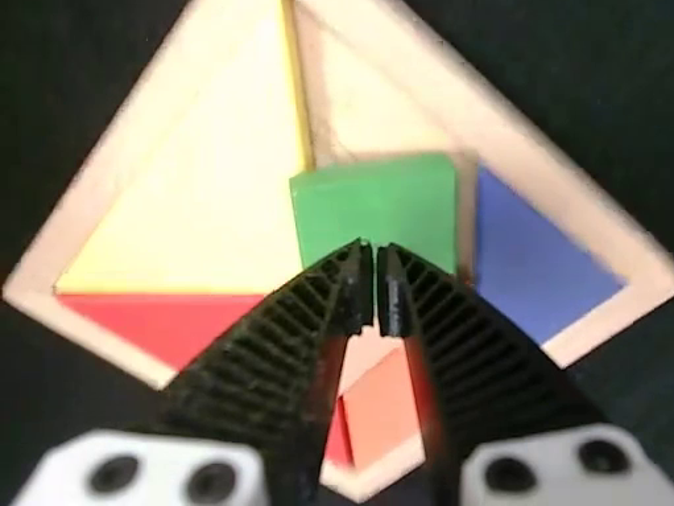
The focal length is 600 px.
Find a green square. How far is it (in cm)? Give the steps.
Location: (400, 201)
Edges: (294, 213), (455, 213)
Size in pixels = 455 - 294 = 161 px
Real size ≈ 3.3 cm
Depth = focal length × real size / size in pixels = 600 × 3.3 / 161 = 12.3 cm
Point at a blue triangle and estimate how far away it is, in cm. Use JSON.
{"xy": [534, 274], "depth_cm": 14.5}
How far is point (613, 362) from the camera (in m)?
0.165
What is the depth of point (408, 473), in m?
0.194
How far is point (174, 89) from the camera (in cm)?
12.3
